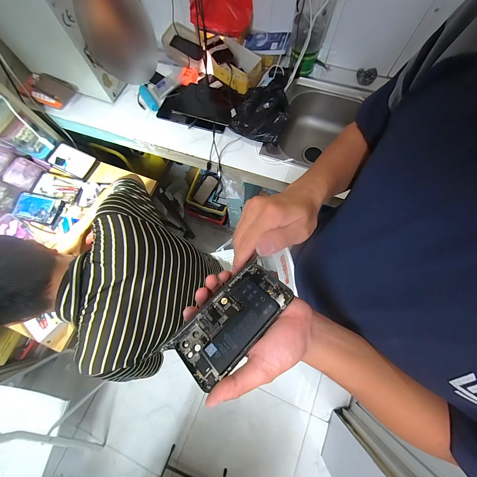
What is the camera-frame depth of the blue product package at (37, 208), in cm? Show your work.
Edge pixels: (15, 202), (60, 214)
Actual span across the view ~ 16.8 cm
Apparent span = sqrt((60 - 15)**2 + (214 - 202)**2) = 47 px
Focal length ~ 210 px
Distance from the camera = focal length * actual span / apparent span = 210 * 16.8 / 47 = 75.1 cm
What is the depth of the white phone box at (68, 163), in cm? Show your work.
Edge pixels: (52, 151), (90, 171)
Actual span across the view ~ 17.1 cm
Apparent span = sqrt((90 - 52)**2 + (171 - 151)**2) = 43 px
Distance from the camera = focal length * actual span / apparent span = 210 * 17.1 / 43 = 83.5 cm
